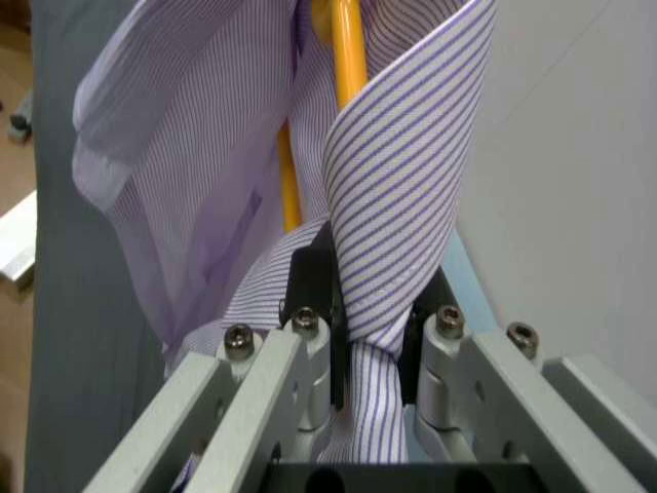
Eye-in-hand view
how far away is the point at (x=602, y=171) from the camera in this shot 50.7 cm
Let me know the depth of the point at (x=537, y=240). 57.9 cm
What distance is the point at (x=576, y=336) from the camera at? 53.6 cm
